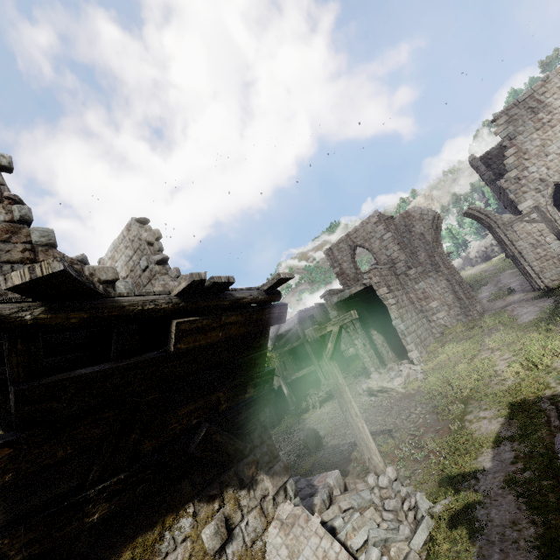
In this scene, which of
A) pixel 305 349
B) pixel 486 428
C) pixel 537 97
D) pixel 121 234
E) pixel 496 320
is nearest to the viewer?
pixel 486 428

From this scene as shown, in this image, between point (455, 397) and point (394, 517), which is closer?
point (394, 517)

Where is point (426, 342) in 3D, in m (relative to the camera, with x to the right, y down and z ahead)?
(9.76, 4.17, 18.64)

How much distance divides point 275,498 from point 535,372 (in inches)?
367

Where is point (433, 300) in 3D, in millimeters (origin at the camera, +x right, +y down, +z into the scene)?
(11252, 1507, 20516)

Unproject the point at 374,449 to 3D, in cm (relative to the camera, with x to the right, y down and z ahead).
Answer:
(218, 392, 648)

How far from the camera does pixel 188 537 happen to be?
437 centimetres

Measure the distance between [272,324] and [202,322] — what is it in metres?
2.06

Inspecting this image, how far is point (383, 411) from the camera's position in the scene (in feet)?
42.6

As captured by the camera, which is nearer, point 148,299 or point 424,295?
point 148,299

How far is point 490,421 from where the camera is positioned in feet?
26.3

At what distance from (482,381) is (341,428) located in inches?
265

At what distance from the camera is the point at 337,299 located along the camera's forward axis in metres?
19.2

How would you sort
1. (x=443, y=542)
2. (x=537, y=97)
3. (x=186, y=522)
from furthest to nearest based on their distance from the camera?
1. (x=537, y=97)
2. (x=443, y=542)
3. (x=186, y=522)

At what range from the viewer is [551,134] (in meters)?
16.6

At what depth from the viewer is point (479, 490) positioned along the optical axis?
596cm

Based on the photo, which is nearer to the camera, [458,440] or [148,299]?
[148,299]

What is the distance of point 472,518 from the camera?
5.33 meters

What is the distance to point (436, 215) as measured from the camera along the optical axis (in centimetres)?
2047

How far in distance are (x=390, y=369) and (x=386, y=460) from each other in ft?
28.6

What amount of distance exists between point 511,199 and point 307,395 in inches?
776

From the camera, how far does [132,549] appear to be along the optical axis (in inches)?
151

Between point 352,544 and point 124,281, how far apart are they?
280 inches
